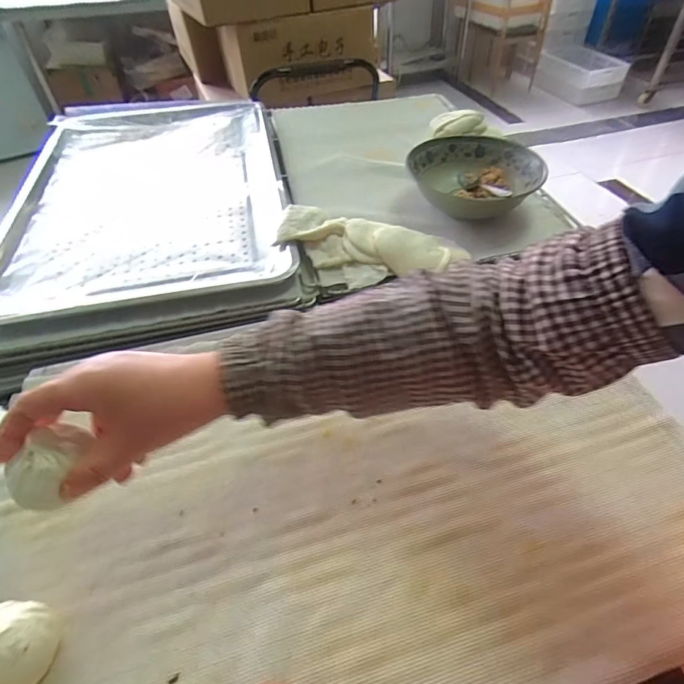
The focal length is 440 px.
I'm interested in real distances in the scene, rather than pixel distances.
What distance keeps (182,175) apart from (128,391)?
1.957 feet

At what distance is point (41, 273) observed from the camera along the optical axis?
0.590 m

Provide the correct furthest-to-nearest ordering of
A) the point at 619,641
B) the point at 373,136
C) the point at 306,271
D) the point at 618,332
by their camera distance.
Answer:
1. the point at 373,136
2. the point at 306,271
3. the point at 619,641
4. the point at 618,332

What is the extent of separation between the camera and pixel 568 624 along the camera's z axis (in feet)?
0.974

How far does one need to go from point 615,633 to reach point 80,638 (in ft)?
1.191

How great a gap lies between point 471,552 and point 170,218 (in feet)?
1.943

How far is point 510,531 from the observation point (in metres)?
0.338

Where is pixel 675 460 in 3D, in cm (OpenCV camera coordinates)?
(29.3, 10.4, 37.4)

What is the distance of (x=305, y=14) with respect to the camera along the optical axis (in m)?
1.426

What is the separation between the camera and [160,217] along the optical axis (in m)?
0.660

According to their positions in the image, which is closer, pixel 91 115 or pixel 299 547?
pixel 299 547

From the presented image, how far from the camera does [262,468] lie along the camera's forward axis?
0.389 meters

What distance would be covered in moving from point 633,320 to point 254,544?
0.995ft

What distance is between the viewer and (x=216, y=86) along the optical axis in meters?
1.807

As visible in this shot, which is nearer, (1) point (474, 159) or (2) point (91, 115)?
(1) point (474, 159)

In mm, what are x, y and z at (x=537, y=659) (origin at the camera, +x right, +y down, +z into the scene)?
(127, 206, 285)

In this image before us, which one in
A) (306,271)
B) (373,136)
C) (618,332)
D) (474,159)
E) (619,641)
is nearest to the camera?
(618,332)

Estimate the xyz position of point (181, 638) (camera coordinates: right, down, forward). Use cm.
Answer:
(-10.8, 20.0, 30.9)

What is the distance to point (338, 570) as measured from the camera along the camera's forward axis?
328 mm

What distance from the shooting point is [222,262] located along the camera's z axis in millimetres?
587

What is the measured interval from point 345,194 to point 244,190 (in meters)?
0.169

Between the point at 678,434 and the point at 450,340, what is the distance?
26.4 centimetres

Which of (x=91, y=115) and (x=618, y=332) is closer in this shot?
(x=618, y=332)
